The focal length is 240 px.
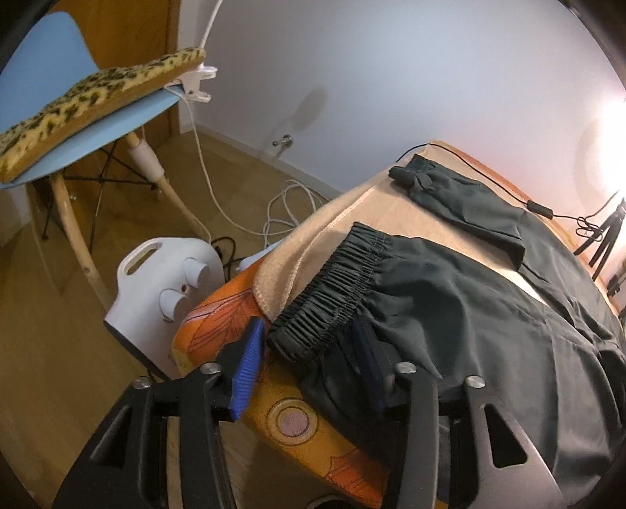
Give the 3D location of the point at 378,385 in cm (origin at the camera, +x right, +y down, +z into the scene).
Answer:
(2.3, 4.2, 7.0)

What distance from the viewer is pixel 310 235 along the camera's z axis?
168 mm

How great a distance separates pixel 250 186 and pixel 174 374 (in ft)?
2.19

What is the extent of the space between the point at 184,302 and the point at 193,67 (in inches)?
13.90

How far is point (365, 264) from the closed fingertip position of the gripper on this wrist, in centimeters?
4.9

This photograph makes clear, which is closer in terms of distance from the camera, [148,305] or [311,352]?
[311,352]

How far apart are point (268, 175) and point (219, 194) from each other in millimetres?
202

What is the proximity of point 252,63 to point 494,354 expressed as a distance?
0.96 metres

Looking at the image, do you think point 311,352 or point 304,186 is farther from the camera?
point 304,186

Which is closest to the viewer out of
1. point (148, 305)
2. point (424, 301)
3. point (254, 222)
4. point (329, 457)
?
point (329, 457)

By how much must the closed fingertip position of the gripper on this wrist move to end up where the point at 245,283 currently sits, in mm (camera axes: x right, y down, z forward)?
(-38, -20, 12)

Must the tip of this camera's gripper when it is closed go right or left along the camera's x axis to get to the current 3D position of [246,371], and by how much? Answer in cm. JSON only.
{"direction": "left", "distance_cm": 2.3}

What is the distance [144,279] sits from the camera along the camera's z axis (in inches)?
9.90

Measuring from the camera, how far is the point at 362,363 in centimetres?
8.9

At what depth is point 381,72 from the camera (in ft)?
1.44

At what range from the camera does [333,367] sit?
0.348ft

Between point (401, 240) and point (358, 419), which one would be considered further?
point (401, 240)

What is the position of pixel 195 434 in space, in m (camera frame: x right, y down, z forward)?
(-0.029, 0.045, 0.045)

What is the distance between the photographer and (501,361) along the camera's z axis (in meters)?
0.11

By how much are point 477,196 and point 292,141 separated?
26.25 inches

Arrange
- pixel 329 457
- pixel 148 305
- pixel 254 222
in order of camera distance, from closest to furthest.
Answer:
1. pixel 329 457
2. pixel 148 305
3. pixel 254 222

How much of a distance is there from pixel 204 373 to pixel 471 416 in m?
0.09

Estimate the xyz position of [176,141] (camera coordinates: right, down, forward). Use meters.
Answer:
(-0.684, -0.604, 1.011)

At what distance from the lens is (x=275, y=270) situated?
14.6cm

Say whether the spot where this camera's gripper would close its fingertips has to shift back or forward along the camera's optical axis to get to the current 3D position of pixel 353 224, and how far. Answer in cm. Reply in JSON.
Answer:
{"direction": "forward", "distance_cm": 3.6}

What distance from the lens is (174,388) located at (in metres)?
0.06

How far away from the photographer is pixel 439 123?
434mm
